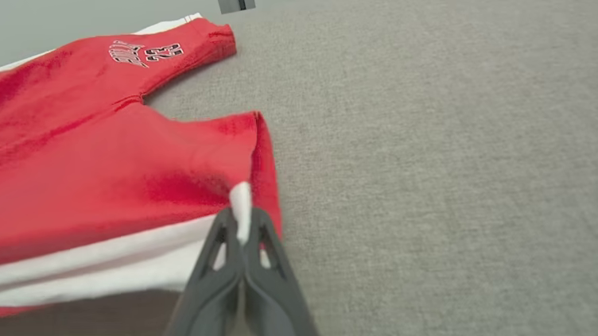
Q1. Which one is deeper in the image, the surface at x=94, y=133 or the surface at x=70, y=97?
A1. The surface at x=70, y=97.

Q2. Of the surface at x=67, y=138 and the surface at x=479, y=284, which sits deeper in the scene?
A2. The surface at x=67, y=138.

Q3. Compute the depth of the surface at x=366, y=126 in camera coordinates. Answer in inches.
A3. 8.5 in.

